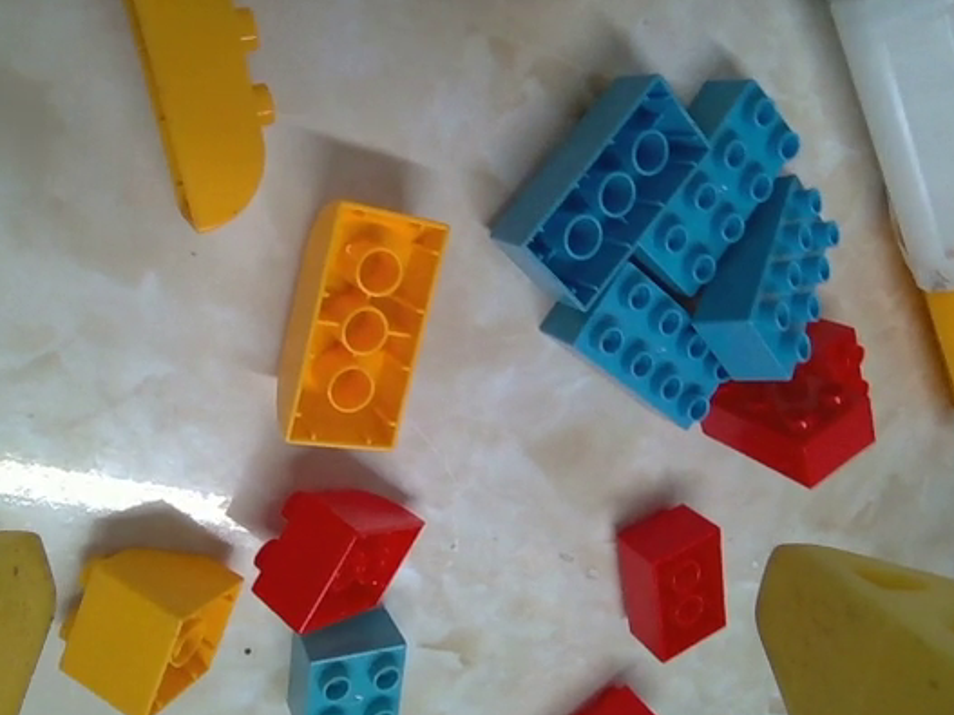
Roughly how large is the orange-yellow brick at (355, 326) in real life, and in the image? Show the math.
Actual size ≈ 6.3 cm
Endpoints: (326, 445), (384, 211)
Size in pixels = √((384 − 326)² + (445 − 211)²) = 241 px
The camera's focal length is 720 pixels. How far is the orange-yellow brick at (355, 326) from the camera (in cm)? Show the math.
Depth = focal length × actual size / size in pixels = 720 × 6.3 / 241 = 18.8 cm
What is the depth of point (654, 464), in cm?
27.0
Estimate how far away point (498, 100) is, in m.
0.21
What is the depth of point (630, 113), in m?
0.20
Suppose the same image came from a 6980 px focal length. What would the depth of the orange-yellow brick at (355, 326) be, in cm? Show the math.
Depth = focal length × actual size / size in pixels = 6980 × 6.3 / 241 = 182.5 cm
